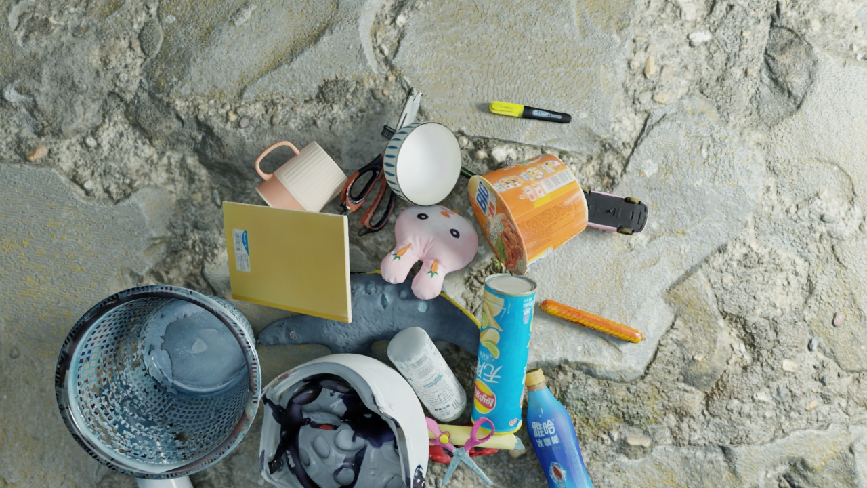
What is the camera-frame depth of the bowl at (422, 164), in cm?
87.1
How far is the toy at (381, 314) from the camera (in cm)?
87.2
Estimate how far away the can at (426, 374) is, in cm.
84.0
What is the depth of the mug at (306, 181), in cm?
87.1
